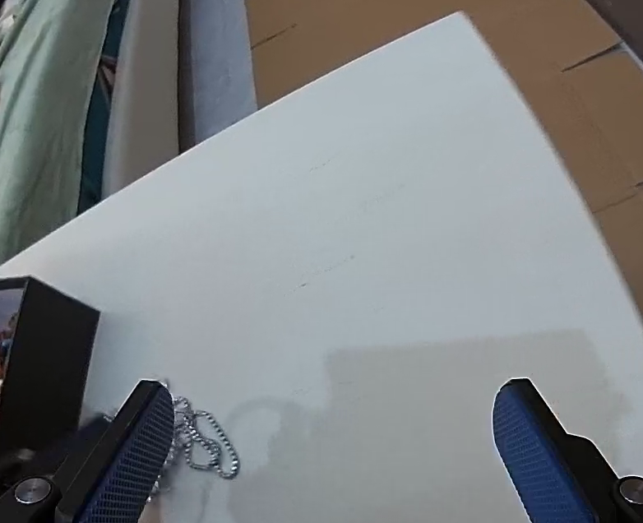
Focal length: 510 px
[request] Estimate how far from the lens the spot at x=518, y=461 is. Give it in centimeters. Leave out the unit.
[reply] 9.5
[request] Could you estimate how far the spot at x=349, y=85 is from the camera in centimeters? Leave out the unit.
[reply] 27.9
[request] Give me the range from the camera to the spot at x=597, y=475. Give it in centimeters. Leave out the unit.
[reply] 7.4
